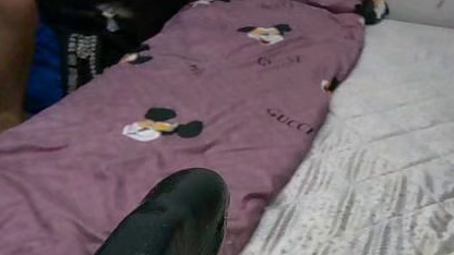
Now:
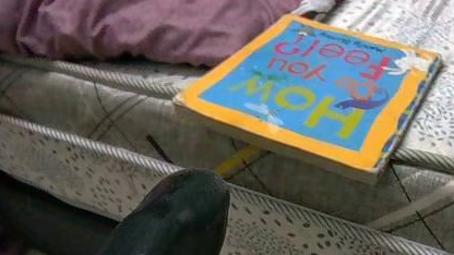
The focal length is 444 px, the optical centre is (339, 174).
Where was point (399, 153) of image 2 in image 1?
out of view
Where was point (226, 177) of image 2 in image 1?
out of view
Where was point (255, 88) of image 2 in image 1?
out of view
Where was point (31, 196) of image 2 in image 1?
out of view
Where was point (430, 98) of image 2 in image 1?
out of view
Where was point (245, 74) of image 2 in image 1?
out of view
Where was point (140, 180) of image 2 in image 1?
out of view
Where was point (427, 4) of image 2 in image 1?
out of view
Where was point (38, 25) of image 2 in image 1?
out of view
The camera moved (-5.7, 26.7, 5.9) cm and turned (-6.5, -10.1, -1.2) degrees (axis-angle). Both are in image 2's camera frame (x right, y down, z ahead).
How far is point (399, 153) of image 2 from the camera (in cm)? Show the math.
Same point in image 1: out of view, so can't triangulate
Depth by eye ~ 32.3 cm
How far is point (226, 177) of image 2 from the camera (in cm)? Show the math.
Same point in image 1: out of view, so can't triangulate
Depth by eye ~ 37.7 cm
